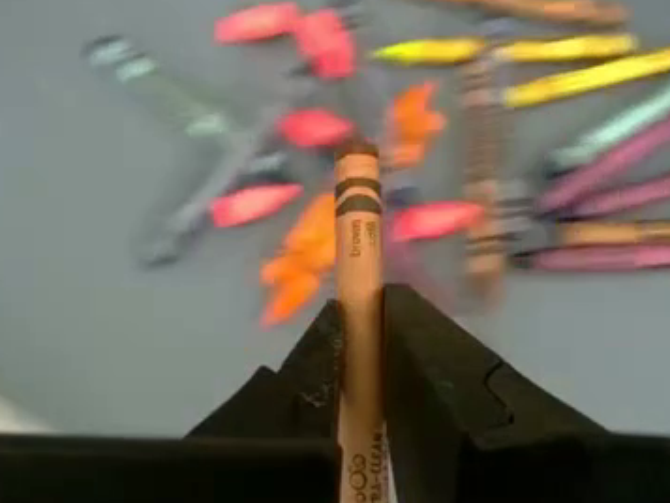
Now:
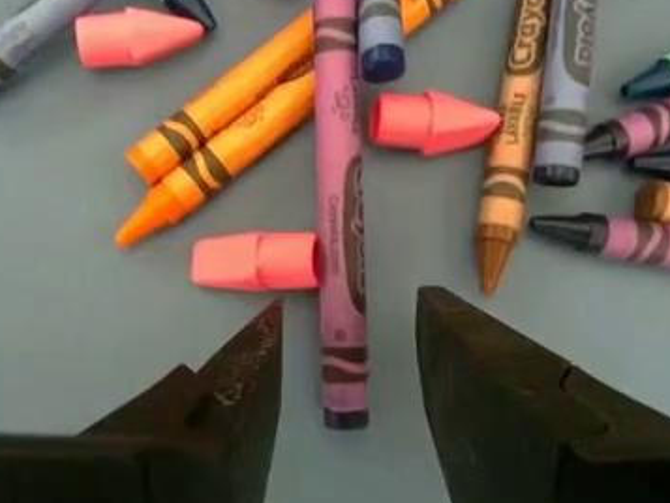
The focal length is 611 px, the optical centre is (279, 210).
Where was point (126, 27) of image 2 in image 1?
[245, 198]
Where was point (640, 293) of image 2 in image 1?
[579, 292]
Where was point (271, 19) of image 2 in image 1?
[328, 175]
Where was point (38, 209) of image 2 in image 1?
[221, 317]
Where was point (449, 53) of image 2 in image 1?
[437, 173]
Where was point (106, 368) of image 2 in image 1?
hidden
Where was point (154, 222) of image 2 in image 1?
[295, 311]
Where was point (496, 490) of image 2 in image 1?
on the gripper
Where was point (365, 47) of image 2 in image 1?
[393, 190]
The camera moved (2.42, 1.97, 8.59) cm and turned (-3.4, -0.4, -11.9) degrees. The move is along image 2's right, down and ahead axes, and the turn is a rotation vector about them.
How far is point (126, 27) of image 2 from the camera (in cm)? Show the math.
Match in image 1: (245, 198)
Lens distortion: small
Without the rotation = (245, 198) rotated by (3.4, 0.4, 11.9) degrees = (256, 156)
Parallax in x = 256 − 126 = 130 px
Pixels from centre = 256 − 279 = -23 px
Depth = (focal length × move right − pixels from centre × move ahead) ÷ parallax = (611 × 2.42 − (-23) × 8.59) ÷ 130 = (1478.62 − (-197.57)) ÷ 130 = 1676.19 ÷ 130 = 12.9 cm
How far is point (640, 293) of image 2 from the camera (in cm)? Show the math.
Match in image 1: (579, 292)
Lens distortion: small
Without the rotation = (579, 292) rotated by (3.4, 0.4, 11.9) degrees = (562, 316)
Parallax in x = 562 − 640 = -78 px
Pixels from centre = 562 − 279 = 283 px
Depth = (focal length × move right − pixels from centre × move ahead) ÷ parallax = (611 × 2.42 − 283 × 8.59) ÷ (-78) = (1478.62 − 2430.97) ÷ (-78) = -952.35 ÷ (-78) = 12.2 cm
